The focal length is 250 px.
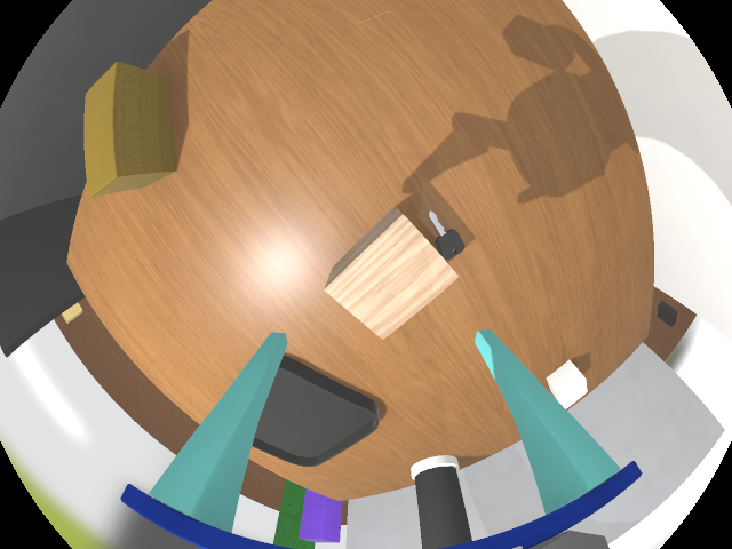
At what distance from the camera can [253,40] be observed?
0.449 ft

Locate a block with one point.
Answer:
(389, 275)

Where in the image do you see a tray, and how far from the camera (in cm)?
(311, 416), 29.3 cm

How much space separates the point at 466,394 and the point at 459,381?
0.03 metres

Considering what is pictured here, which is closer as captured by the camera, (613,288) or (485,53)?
(485,53)

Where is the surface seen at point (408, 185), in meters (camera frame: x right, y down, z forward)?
(0.034, -0.071, 0.191)

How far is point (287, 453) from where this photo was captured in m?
0.34

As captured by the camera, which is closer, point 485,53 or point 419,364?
point 485,53

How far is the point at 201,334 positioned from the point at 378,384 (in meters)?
0.22

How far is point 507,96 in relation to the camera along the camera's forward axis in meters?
0.16

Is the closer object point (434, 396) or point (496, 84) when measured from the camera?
point (496, 84)

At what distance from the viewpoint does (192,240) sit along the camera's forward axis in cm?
20.7

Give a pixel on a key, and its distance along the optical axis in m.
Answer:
[447,239], 0.203 m

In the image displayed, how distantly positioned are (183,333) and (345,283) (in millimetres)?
240

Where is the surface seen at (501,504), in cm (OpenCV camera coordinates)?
(26.3, 44.8, 28.5)

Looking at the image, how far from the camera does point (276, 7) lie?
123mm

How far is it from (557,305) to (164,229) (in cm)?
44.8

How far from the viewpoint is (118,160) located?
107 mm

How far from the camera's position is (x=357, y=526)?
1.303 ft

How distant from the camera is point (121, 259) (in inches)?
8.41
